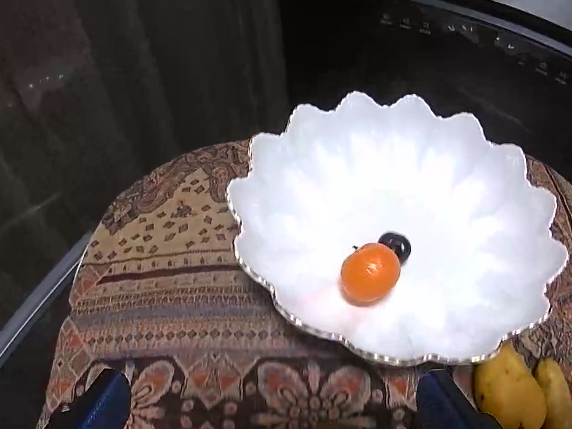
Would it be wrong to say the dark round fruit @ [399, 243] is in the right half of the picture? Answer in JSON.
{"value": "no"}
Is less or more of the dark round fruit @ [399, 243] found on the photo's right half than on its left half? Answer in JSON.
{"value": "more"}
